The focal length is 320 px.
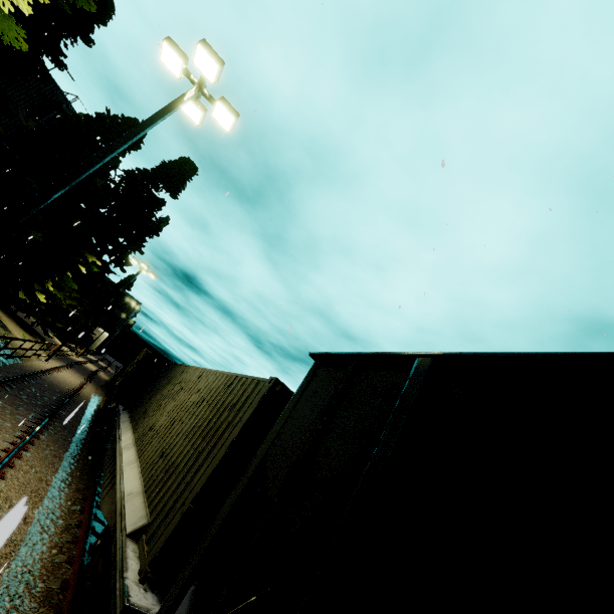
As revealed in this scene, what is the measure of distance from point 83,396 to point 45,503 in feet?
53.1

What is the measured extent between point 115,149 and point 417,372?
844 centimetres

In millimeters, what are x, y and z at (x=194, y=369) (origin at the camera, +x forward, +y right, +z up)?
(9218, -3236, -1779)

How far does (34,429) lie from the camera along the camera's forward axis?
31.2 ft

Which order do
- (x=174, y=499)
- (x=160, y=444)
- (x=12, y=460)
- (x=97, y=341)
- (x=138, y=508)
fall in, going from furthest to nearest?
1. (x=97, y=341)
2. (x=12, y=460)
3. (x=160, y=444)
4. (x=138, y=508)
5. (x=174, y=499)

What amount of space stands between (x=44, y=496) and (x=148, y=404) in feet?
11.9

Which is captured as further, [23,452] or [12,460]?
[23,452]

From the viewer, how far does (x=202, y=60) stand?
7928mm

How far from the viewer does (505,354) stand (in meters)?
1.80

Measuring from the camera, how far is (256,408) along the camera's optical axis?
4374mm

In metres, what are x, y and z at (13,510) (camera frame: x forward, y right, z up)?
(0.27, -0.25, -0.17)

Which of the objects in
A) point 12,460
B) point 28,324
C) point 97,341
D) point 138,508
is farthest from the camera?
point 97,341

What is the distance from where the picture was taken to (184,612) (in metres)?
3.39

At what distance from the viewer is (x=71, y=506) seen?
742cm

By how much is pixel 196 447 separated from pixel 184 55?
9413 millimetres

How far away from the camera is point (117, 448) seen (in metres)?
8.28

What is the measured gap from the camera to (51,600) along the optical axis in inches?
184

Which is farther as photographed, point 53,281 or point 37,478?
point 53,281

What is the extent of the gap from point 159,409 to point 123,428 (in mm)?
2191

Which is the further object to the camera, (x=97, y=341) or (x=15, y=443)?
(x=97, y=341)

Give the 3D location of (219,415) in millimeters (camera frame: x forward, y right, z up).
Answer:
(5292, -1441, -1781)

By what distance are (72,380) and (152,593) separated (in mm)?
25334

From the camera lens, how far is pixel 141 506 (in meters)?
4.83
